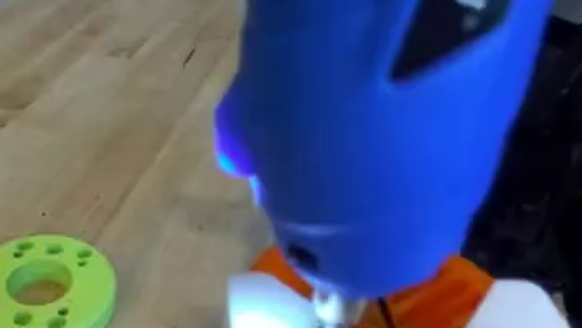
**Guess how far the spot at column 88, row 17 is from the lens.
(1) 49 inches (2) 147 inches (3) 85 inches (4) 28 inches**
(4) 28 inches

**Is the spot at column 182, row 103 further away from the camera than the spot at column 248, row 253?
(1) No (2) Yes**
(2) Yes

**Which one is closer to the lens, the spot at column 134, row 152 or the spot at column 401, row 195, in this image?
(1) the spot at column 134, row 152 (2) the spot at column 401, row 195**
(2) the spot at column 401, row 195

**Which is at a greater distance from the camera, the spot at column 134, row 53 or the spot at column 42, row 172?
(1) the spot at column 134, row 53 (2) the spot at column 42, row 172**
(1) the spot at column 134, row 53

